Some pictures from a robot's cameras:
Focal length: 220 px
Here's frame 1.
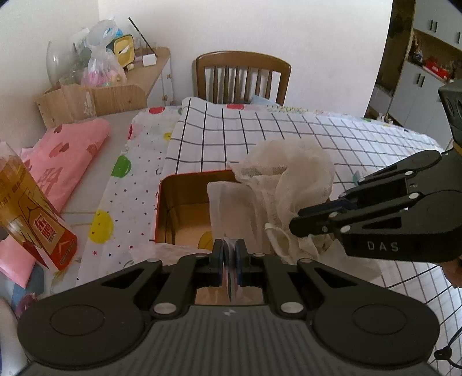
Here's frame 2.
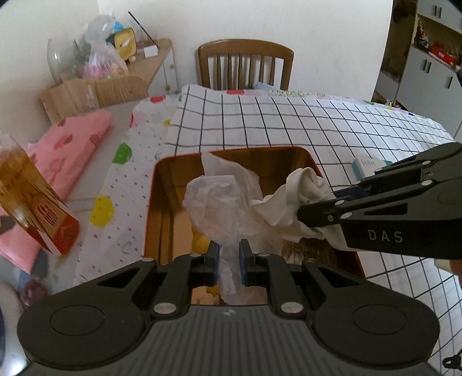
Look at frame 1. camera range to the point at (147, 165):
33.7 centimetres.
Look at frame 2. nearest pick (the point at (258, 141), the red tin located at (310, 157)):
The red tin located at (310, 157).
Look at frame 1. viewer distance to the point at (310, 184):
18.9 centimetres.
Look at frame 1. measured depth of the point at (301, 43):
89.8 centimetres.
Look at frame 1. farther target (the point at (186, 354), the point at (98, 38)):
The point at (98, 38).
